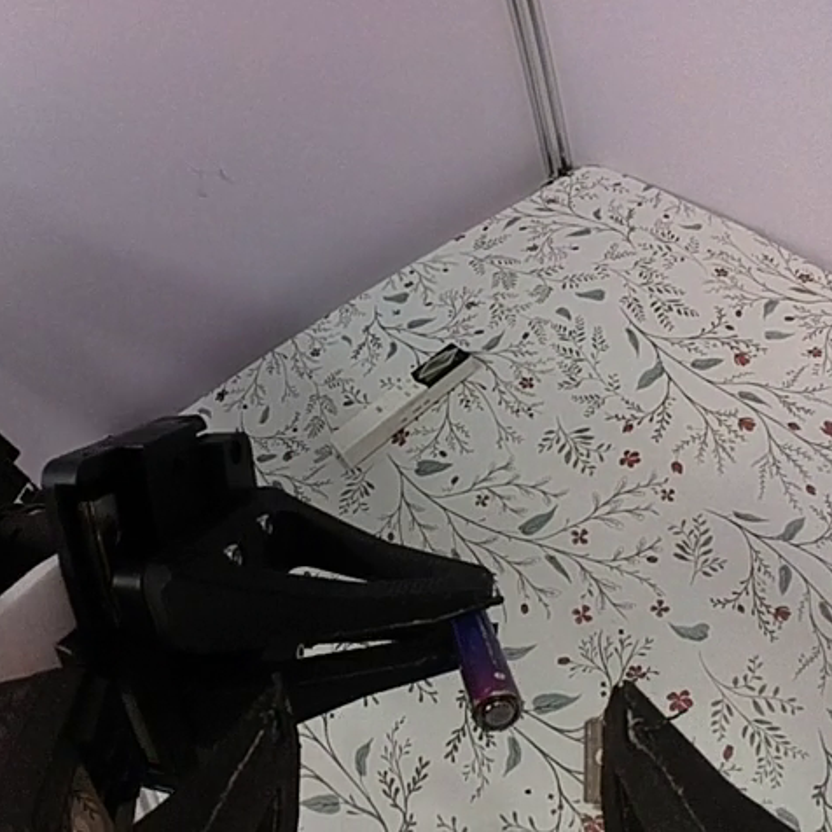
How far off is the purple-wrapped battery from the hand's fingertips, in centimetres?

1.5

